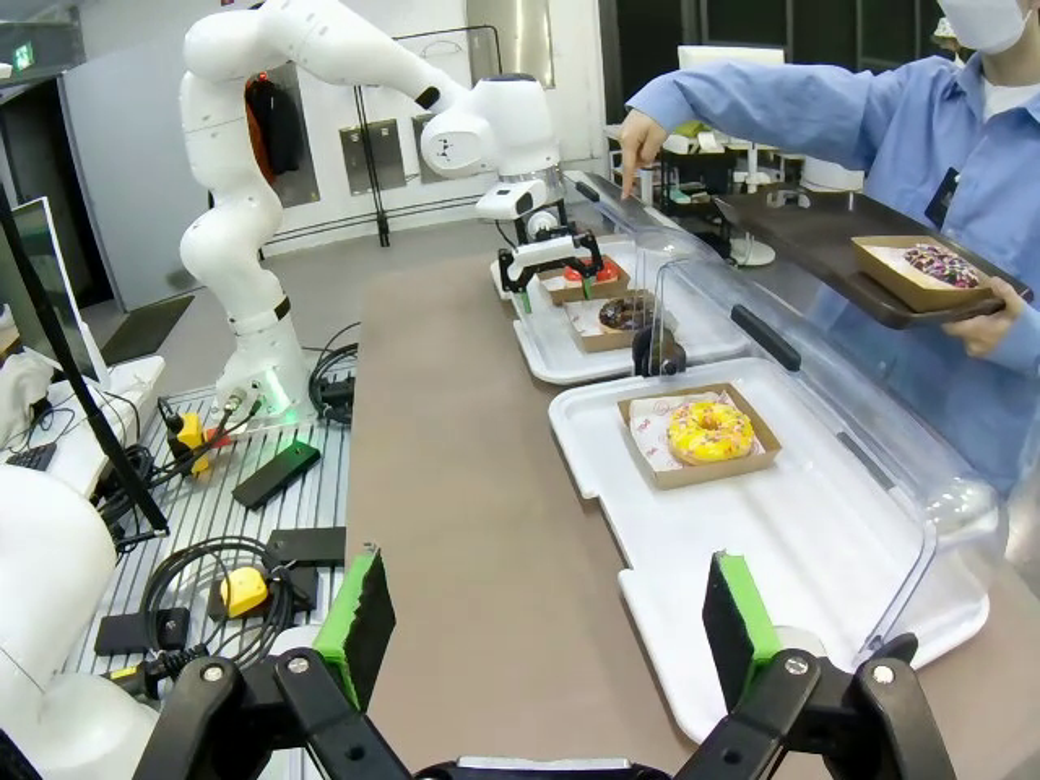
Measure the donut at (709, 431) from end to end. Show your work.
Physical span: about 9.2 cm
Edge pixels: (668, 433), (753, 433)
Apparent span = 753 - 668 = 85 px
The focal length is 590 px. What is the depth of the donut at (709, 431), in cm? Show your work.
Depth = focal length * physical span / apparent span = 590 * 9.2 / 85 = 63.9 cm
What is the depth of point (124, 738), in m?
0.293
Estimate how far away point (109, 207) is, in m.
3.332
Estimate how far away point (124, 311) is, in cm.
371.9
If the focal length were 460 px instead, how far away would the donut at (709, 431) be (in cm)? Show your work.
Depth = focal length * physical span / apparent span = 460 * 9.2 / 85 = 49.8 cm
